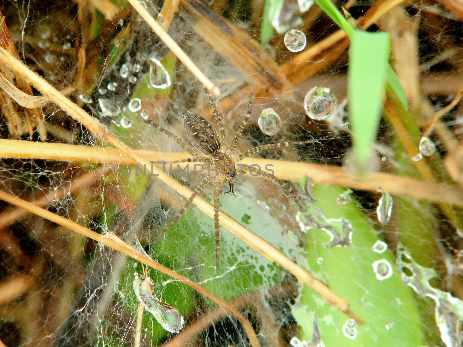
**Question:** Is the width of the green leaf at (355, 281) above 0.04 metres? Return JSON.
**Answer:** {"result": false}

